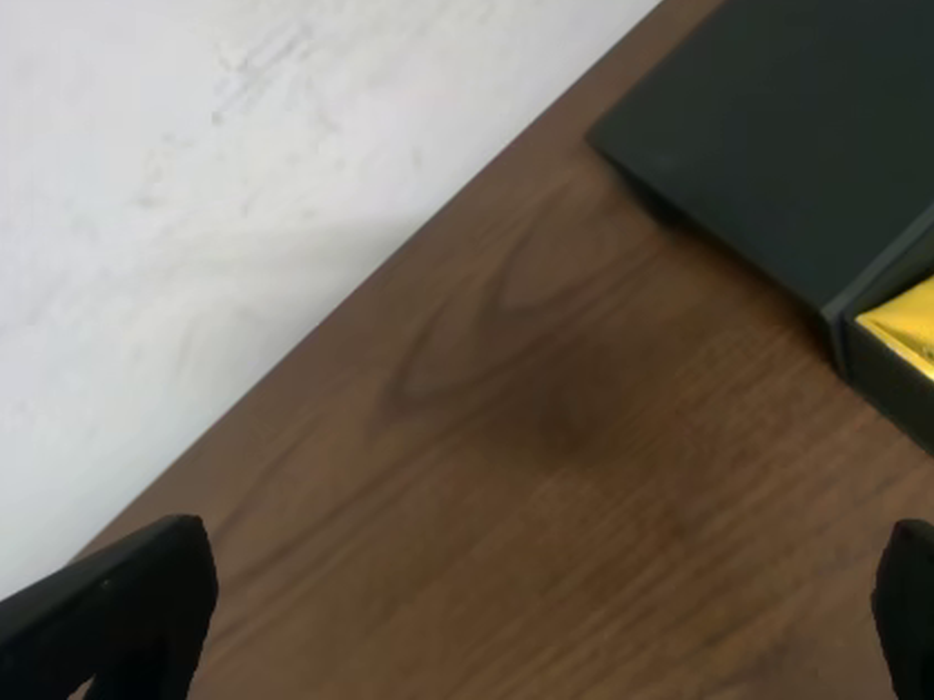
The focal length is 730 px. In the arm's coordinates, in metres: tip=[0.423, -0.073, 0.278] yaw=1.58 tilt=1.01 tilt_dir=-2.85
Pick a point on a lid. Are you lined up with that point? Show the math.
Lid: pixel (828, 108)
Going straight down, the gripper lands at: (790, 646)
Gap right in the picture ≈ 0.061 m
Gap up in the picture ≈ 0.223 m
Picture right, in the arm's axes = (cos(yaw), sin(yaw)) = (cos(1.58), sin(1.58)) = (-0.009, 1.000)
Picture up, in the arm's axes = (-sin(yaw), cos(yaw)) = (-1.000, -0.009)
Move = gap right × picture right + gap up × picture up = 0.061 × (-0.009, 1.000) + 0.223 × (-1.000, -0.009) = (-0.224, 0.059) m
New position = tip + move = (0.423, -0.073) + (-0.224, 0.059) = (0.199, -0.014) m
Distance to move = √((-0.224)² + 0.059²) = 0.232 m
Lined up (within 0.02 m)? 0.232 ≥ 0.02, so no
